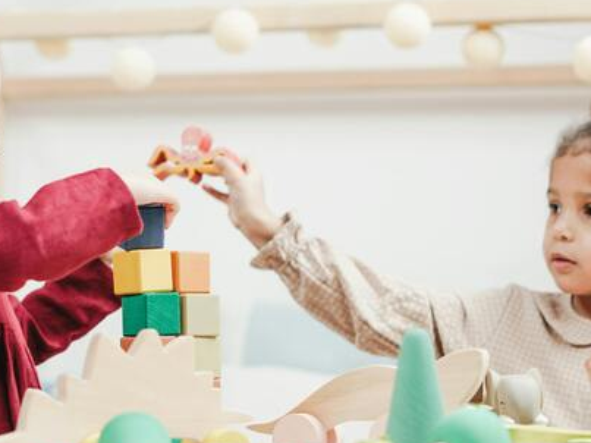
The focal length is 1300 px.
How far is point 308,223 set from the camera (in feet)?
6.93

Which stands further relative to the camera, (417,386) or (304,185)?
(304,185)

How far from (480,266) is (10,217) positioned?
4.26 feet

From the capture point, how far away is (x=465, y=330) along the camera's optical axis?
58.7 inches

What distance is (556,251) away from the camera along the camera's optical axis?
1.46 m

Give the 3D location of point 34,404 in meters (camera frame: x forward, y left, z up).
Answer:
(0.77, 0.16, -0.11)

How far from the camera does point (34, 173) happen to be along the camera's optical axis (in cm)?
214

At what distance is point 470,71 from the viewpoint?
1.99 m

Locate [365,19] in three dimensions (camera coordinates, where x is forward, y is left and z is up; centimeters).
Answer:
(163, -9, 25)

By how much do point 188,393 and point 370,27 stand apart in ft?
2.83

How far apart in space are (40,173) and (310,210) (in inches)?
17.8

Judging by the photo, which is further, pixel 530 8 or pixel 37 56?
pixel 37 56

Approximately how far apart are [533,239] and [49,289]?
1089 mm

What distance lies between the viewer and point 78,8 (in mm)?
2188

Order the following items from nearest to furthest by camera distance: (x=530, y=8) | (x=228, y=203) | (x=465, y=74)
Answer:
1. (x=228, y=203)
2. (x=530, y=8)
3. (x=465, y=74)

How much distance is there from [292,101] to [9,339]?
3.82 feet

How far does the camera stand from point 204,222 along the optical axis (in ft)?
6.98

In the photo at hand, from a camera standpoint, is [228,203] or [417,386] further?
[228,203]

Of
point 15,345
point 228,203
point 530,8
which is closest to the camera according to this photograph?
point 15,345

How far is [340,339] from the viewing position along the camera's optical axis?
194cm

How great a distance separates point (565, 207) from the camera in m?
1.48

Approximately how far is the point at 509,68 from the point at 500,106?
7 cm

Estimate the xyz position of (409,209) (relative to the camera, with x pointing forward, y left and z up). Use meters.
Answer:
(2.09, -0.18, 0.02)
